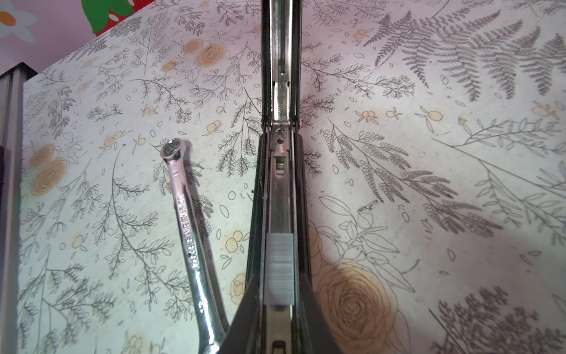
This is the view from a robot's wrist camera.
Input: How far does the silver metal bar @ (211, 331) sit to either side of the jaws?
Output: Looks like 35 mm left.
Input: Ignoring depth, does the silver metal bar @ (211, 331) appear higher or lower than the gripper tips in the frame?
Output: The silver metal bar @ (211, 331) is lower in the frame.
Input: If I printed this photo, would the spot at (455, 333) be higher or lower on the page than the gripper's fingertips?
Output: The spot at (455, 333) is lower in the photo.
